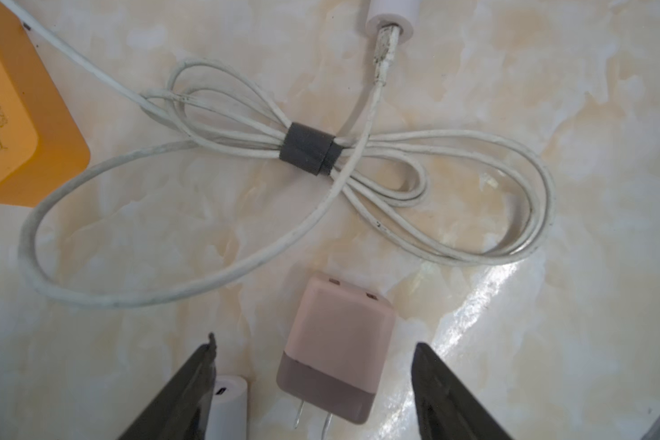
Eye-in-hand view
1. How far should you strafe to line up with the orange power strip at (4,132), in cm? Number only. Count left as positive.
15.4
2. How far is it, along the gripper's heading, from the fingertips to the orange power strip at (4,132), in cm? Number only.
8.3
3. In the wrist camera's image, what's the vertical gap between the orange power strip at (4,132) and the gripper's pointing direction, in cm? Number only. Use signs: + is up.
4.5
